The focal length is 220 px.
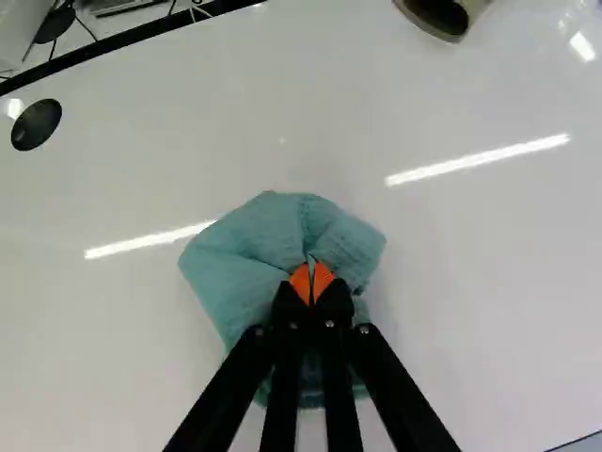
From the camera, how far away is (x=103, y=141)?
0.28 m

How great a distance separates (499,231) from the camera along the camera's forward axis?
203mm

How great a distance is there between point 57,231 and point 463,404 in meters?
0.44

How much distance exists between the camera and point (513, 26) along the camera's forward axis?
0.853ft

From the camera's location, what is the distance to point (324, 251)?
0.556 feet

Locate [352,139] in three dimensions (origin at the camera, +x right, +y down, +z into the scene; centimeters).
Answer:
(4.7, -10.3, 24.4)

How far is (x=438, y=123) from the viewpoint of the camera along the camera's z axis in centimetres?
23.8

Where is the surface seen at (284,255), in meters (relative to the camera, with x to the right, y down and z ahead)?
(-0.019, 0.016, 0.172)

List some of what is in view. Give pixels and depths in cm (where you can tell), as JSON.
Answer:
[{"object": "black disc", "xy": [37, 124]}, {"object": "towel", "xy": [239, 269], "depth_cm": 17.3}]

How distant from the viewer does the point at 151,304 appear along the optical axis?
8.58 inches

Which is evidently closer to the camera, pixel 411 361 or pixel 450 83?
pixel 411 361

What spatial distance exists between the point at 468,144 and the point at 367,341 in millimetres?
228

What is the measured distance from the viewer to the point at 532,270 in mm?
192

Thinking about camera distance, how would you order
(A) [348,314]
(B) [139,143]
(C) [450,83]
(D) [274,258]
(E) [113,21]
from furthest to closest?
(E) [113,21]
(B) [139,143]
(C) [450,83]
(D) [274,258]
(A) [348,314]

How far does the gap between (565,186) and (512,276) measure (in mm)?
107

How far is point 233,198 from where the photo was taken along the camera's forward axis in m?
0.24

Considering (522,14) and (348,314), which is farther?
(522,14)

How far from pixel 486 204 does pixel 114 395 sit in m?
0.39
